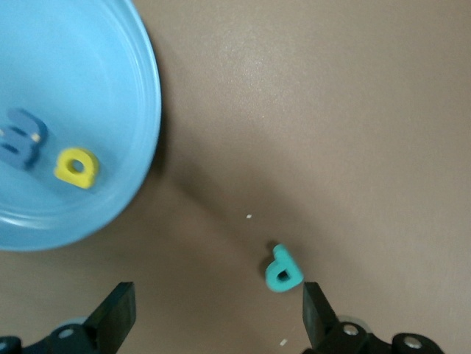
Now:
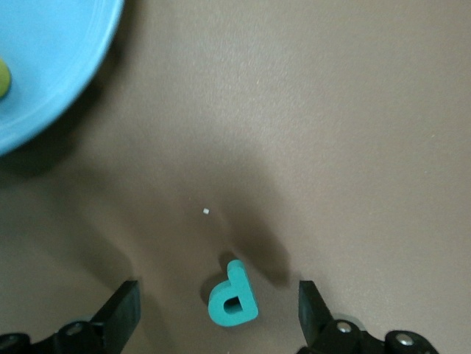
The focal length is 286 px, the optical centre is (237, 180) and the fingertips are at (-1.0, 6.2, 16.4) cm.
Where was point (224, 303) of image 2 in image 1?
[277, 277]
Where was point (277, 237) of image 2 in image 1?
[310, 221]
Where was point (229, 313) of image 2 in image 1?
[282, 282]
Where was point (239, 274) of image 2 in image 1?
[283, 254]
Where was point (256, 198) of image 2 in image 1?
[284, 198]
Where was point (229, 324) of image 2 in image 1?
[283, 290]
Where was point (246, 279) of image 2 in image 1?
[289, 257]
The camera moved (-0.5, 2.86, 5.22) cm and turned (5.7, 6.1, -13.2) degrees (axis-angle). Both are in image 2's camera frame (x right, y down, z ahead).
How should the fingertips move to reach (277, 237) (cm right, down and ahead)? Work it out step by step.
Match in image 1: (310, 221)
Lens distortion: small
Corrected for the turn = (310, 221) rotated by (-5.7, -6.1, 13.2) degrees = (265, 262)
Parallax in y = 262 - 237 = 25 px
Pixels from centre = 262 - 180 = 82 px
Depth = (focal length * move down - pixels from centre * move ahead) / parallax = (286 * 2.86 - 82 * 5.22) / 25 = (817.96 - 428.04) / 25 = 389.92 / 25 = 15.6 cm
Right of the camera = (x - centre x) * depth / focal length = (277 - 237) * 15.6 / 286 = 2.2 cm
Down from the camera = (y - centre y) * depth / focal length = (237 - 180) * 15.6 / 286 = 3.1 cm
Offset = (right, down, depth) - fingertips = (2.2, 3.1, 15.6) - (-1.0, 6.2, 16.4) = (3.2, -3.1, -0.8) cm
Would the fingertips close on that exact spot? no
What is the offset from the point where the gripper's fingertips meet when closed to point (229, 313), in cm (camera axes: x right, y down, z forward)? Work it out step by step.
Match in image 1: (282, 282)
Lens distortion: small
Corrected for the turn = (282, 282) rotated by (-5.7, -6.1, 13.2) degrees = (224, 319)
Parallax in y = 319 - 313 = 6 px, too small to triangulate
Depth by eye ≈ 15.2 cm
Right of the camera = (x - centre x) * depth / focal length = (229 - 237) * 15.2 / 286 = -0.4 cm
Down from the camera = (y - centre y) * depth / focal length = (313 - 180) * 15.2 / 286 = 7.1 cm
Offset = (right, down, depth) - fingertips = (-0.4, 7.1, 15.2) - (-1.0, 6.2, 16.4) = (0.6, 0.9, -1.2) cm
Would the fingertips close on that exact spot? yes
